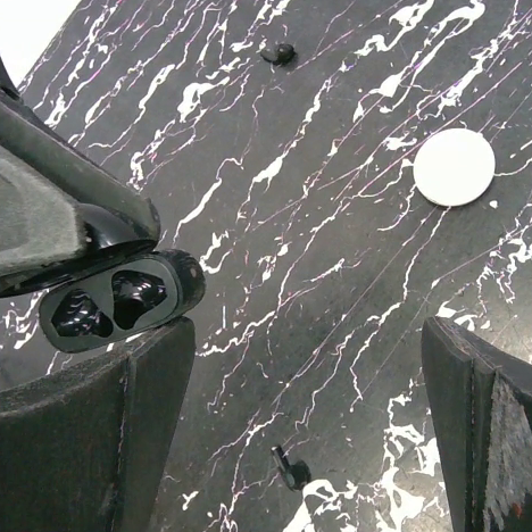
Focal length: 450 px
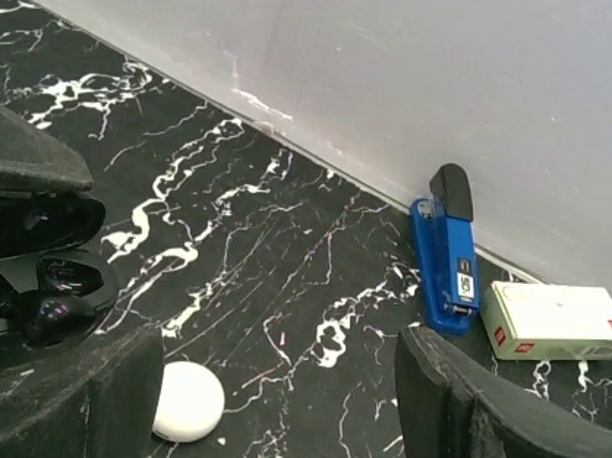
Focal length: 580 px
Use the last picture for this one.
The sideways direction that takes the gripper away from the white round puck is right.
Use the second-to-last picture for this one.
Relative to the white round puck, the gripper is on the left.
